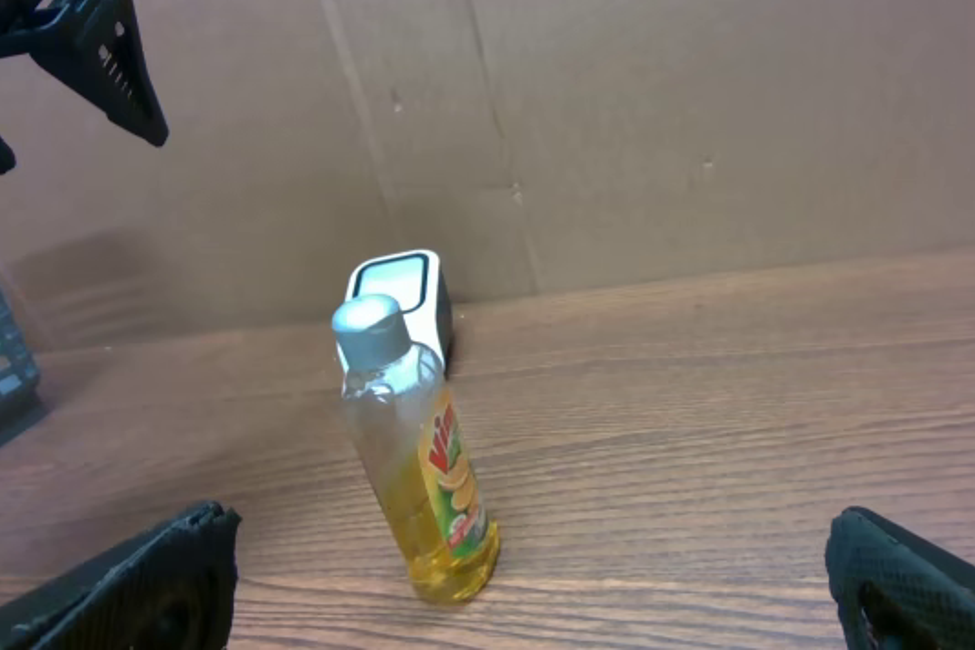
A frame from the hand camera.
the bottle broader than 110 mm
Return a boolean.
false
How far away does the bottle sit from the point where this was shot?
~262 mm
